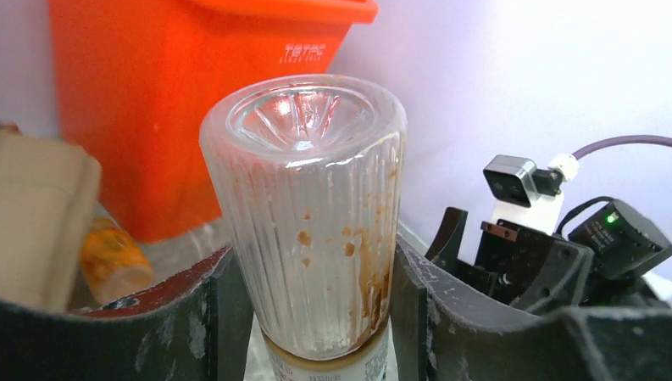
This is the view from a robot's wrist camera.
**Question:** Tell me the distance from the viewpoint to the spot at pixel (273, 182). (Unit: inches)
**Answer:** 3.2 in

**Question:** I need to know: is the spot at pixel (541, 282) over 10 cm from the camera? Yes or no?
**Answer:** Yes

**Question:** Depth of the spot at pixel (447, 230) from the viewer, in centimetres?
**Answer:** 36.2 cm

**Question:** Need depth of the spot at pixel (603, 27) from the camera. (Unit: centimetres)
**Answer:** 56.5 cm

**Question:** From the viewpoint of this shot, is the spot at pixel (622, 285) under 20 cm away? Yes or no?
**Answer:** No

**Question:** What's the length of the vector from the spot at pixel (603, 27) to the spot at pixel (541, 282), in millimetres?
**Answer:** 512 mm

